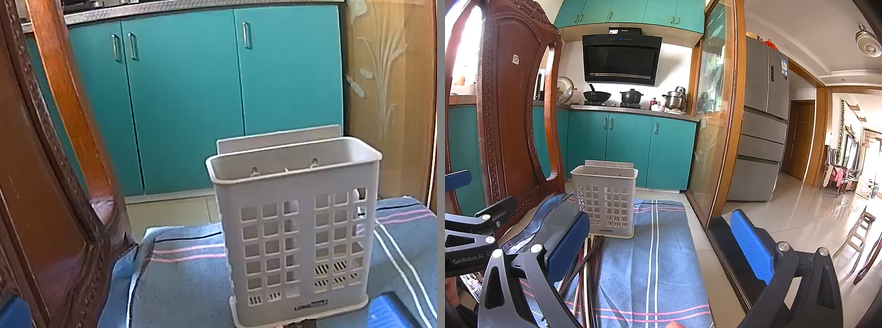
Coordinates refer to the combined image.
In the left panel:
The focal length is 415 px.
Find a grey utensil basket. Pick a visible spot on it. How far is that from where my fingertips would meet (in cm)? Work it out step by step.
Where the fingertips would meet: at (196, 288), depth ≈ 13.1 cm
Grey utensil basket: at (294, 231), depth ≈ 34.3 cm
Forward = object depth - fingertip depth = 34.3 - 13.1 = 21.2 cm
Right of the fingertips ≈ 8.3 cm
Down from the fingertips ≈ 0.8 cm
Straight-line distance = √(forward² + right² + down²) = √(21.2² + 8.3² + 0.8²) = 22.8 cm
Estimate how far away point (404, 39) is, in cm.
111.0
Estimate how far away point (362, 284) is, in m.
0.373
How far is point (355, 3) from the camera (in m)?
1.404
